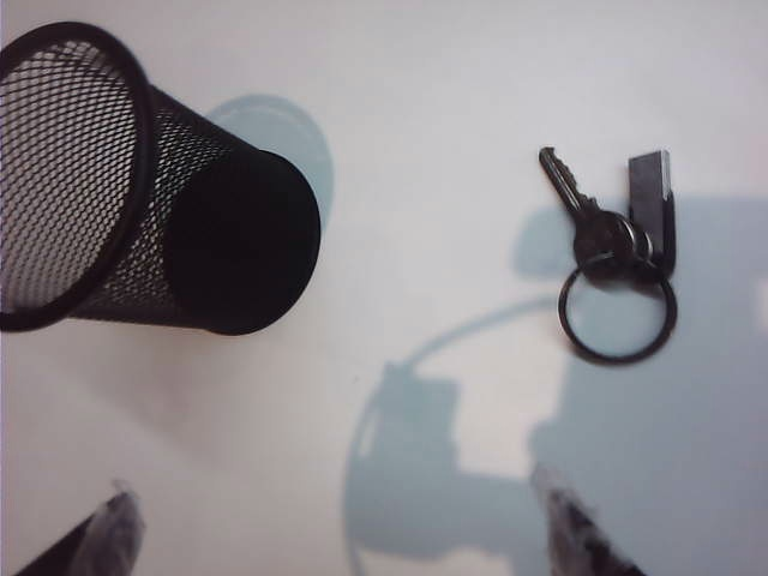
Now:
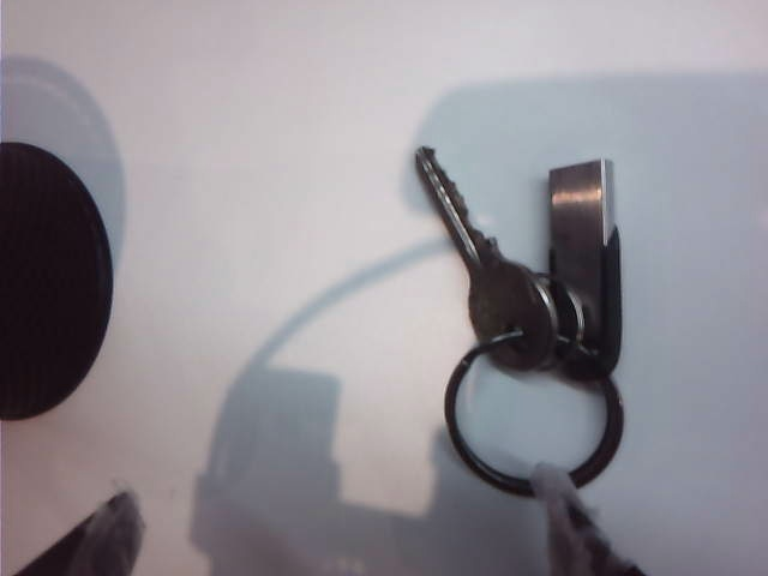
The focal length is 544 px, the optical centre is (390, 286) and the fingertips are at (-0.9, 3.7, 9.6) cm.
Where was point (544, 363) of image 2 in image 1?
[626, 272]
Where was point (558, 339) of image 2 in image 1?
[636, 258]
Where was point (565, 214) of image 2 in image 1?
[639, 184]
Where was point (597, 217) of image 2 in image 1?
[659, 185]
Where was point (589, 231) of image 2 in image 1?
[655, 192]
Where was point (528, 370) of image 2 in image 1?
[615, 278]
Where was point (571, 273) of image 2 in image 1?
[644, 218]
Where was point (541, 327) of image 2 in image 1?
[625, 249]
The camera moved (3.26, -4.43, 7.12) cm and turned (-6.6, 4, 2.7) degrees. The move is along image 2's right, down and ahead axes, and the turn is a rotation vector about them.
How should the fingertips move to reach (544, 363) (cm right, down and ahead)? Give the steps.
Match in image 1: (626, 272)
Lens distortion: small
With the camera's turn undone = (626, 272) rotated by (6.6, -4, -2.7) degrees = (582, 200)
Shift in y = 200 - 363 = -163 px
Pixels from centre = 200 - 286 = -86 px
Depth = (focal length * move down - pixels from centre * move ahead) / shift = (544 * (-4.43) - (-86) * 7.12) / (-163) = (-2409.92 - (-612.32)) / (-163) = -1797.6 / (-163) = 11.0 cm
Right of the camera = (x - centre x) * depth / focal length = (544 - 390) * 11.0 / 544 = 3.1 cm
Down from the camera = (y - centre y) * depth / focal length = (363 - 286) * 11.0 / 544 = 1.6 cm
Offset = (right, down, depth) - fingertips = (3.1, 1.6, 11.0) - (-0.9, 3.7, 9.6) = (4.0, -2.1, 1.4) cm
Between the fingers? no
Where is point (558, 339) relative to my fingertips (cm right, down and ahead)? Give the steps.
Match in image 1: (636, 258)
Lens distortion: small
With the camera's turn undone = (636, 258) rotated by (6.6, -4, -2.7) degrees = (592, 186)
Shift in y = 186 - 339 = -153 px
Pixels from centre = 186 - 286 = -100 px
Depth = (focal length * move down - pixels from centre * move ahead) / shift = (544 * (-4.43) - (-100) * 7.12) / (-153) = (-2409.92 - (-712)) / (-153) = -1697.92 / (-153) = 11.1 cm
Right of the camera = (x - centre x) * depth / focal length = (558 - 390) * 11.1 / 544 = 3.4 cm
Down from the camera = (y - centre y) * depth / focal length = (339 - 286) * 11.1 / 544 = 1.1 cm
Offset = (right, down, depth) - fingertips = (3.4, 1.1, 11.1) - (-0.9, 3.7, 9.6) = (4.3, -2.6, 1.5) cm
Between the fingers? no
